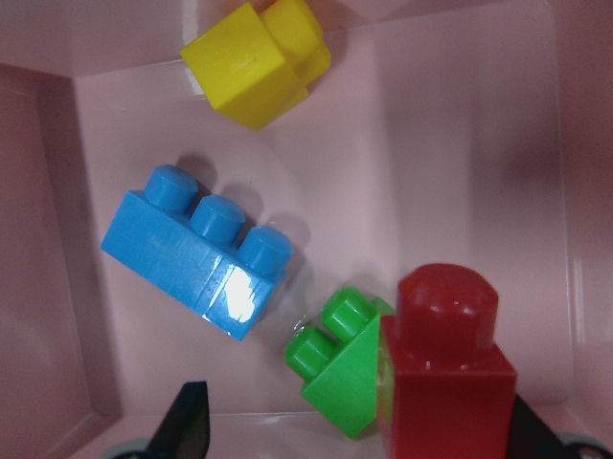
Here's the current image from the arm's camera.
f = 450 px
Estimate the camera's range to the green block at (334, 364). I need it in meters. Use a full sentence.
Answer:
Measured from the camera, the green block at (334, 364) is 0.235 m away.
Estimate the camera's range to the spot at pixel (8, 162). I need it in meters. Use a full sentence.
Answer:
Measured from the camera, the spot at pixel (8, 162) is 0.256 m away.
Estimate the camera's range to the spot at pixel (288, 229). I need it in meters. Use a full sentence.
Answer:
Measured from the camera, the spot at pixel (288, 229) is 0.260 m away.
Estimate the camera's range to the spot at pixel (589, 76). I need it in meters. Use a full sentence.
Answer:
Measured from the camera, the spot at pixel (589, 76) is 0.200 m away.
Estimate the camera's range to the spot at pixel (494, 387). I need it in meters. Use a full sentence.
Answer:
Measured from the camera, the spot at pixel (494, 387) is 0.122 m away.
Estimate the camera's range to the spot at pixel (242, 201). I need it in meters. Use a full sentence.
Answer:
Measured from the camera, the spot at pixel (242, 201) is 0.263 m away.
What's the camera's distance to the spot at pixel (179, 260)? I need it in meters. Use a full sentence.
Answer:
The distance between the lens and the spot at pixel (179, 260) is 0.240 m.
